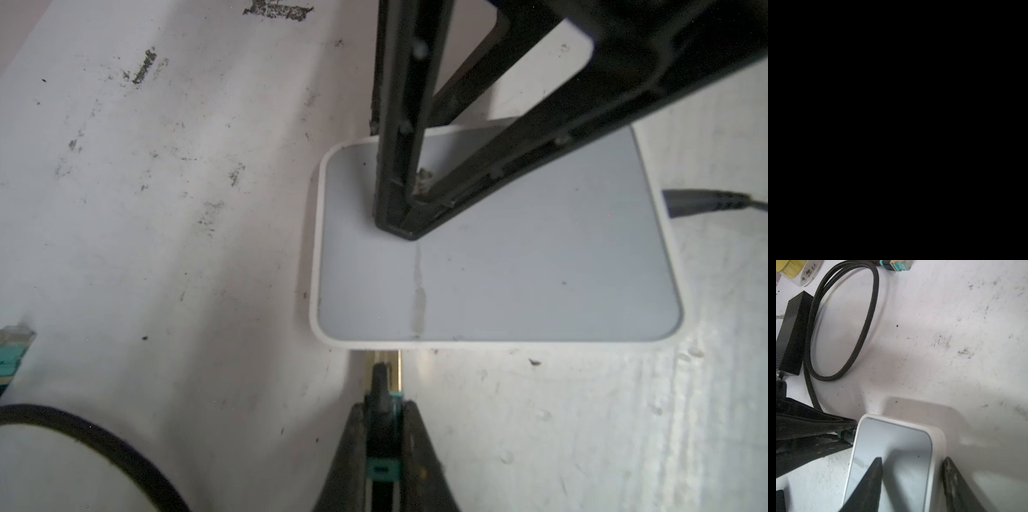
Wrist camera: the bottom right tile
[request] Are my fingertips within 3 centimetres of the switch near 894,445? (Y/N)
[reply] Y
